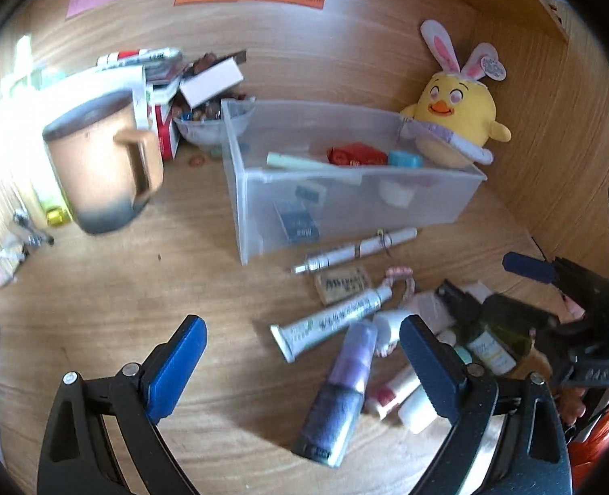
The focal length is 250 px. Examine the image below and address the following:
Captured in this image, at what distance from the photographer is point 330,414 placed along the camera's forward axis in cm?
10.0

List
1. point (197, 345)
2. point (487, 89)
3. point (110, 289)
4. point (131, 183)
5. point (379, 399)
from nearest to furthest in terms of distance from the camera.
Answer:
point (197, 345), point (379, 399), point (110, 289), point (131, 183), point (487, 89)

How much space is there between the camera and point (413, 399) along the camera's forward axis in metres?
0.12

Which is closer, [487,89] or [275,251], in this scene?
[275,251]

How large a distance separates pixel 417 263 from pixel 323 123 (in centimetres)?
19.8

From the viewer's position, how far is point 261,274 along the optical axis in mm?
180

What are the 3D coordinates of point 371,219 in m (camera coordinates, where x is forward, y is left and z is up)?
(0.204, -0.057, 0.024)

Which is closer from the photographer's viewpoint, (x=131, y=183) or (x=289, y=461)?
(x=289, y=461)

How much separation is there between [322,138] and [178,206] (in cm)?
19.2

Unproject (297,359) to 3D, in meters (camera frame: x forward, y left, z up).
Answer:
(0.142, 0.004, -0.068)

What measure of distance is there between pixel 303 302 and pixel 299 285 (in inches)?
0.57

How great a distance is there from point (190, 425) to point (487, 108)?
1.664ft

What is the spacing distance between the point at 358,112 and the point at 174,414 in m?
0.35

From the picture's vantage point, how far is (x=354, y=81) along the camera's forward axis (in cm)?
34.4

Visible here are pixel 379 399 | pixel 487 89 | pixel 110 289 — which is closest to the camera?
pixel 379 399

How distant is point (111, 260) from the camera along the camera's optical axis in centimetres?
16.3

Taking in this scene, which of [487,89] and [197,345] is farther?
[487,89]

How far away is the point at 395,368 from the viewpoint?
5.62 inches

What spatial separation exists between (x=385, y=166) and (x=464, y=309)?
0.18m

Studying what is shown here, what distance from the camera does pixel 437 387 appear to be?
2.60 inches

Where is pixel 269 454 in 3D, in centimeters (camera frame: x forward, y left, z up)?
(9.9, 1.9, -11.2)

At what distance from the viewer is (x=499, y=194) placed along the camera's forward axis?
0.35m

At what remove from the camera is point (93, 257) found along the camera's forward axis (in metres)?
0.16
